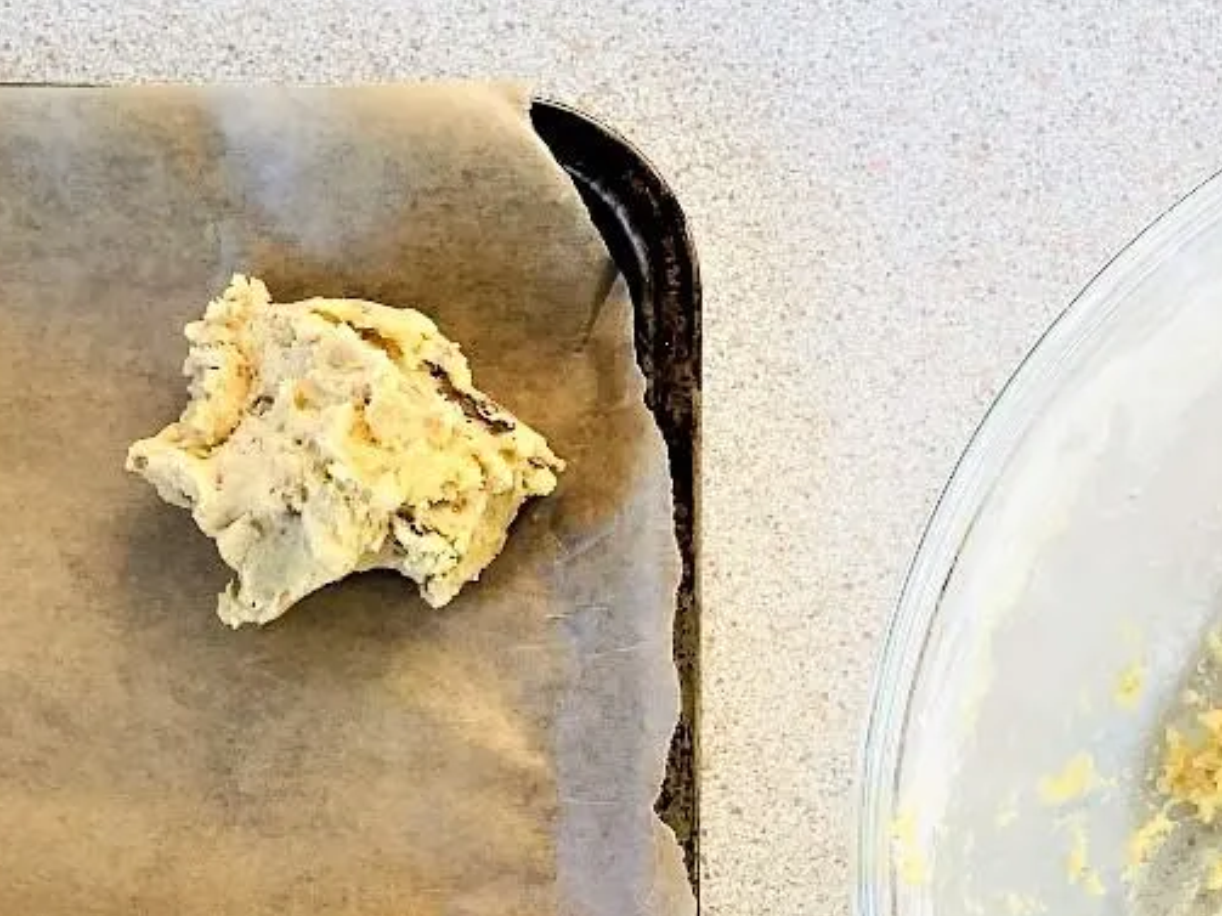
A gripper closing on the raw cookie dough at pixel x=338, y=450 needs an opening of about 2.7 inches.
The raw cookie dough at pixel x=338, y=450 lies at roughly 17.4 inches from the camera.
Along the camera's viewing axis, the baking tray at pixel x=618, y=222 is 18.8 inches out.
